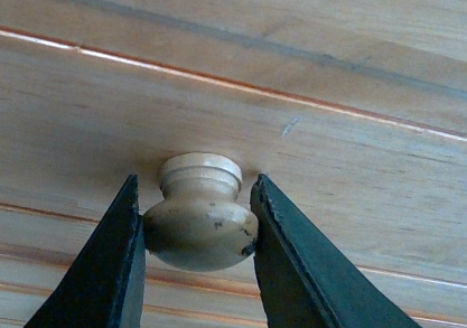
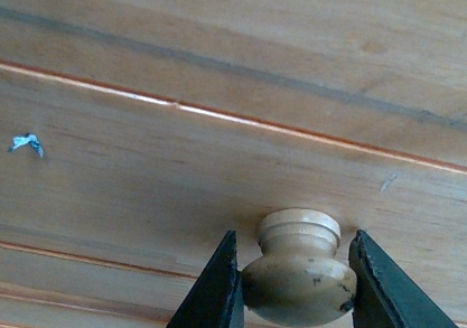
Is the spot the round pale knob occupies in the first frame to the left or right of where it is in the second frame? left
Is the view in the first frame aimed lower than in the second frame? yes
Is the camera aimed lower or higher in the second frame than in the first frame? higher
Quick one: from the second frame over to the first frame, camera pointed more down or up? down
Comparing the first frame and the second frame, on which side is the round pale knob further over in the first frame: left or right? left
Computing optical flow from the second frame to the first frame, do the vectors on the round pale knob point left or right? left
